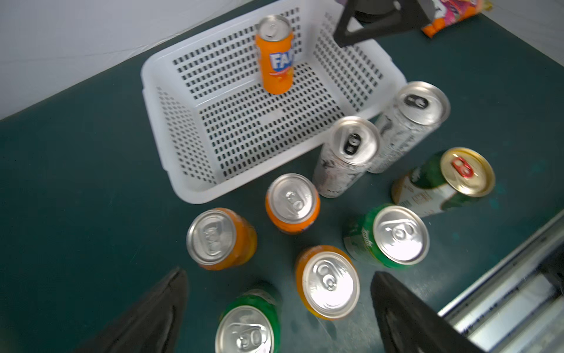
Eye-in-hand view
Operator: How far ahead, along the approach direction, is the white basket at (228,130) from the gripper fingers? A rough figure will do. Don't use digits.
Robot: Thirty-two centimetres.
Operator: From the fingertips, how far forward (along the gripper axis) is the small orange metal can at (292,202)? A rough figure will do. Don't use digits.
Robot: Twelve centimetres.
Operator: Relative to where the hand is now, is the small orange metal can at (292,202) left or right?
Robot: Right.
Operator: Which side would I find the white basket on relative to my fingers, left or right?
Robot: Left.
